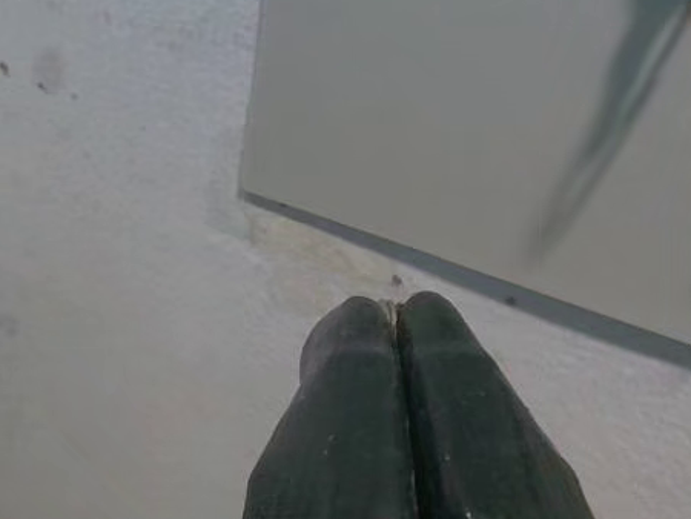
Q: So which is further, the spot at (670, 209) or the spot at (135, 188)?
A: The farther one is the spot at (135, 188).
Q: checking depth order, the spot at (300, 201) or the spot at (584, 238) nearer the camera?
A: The spot at (584, 238) is in front.
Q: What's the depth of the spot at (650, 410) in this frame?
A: The depth is 9.6 inches.
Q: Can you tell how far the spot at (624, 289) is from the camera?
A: 9.3 inches.
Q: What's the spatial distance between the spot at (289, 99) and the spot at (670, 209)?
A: Just about 6.5 inches.
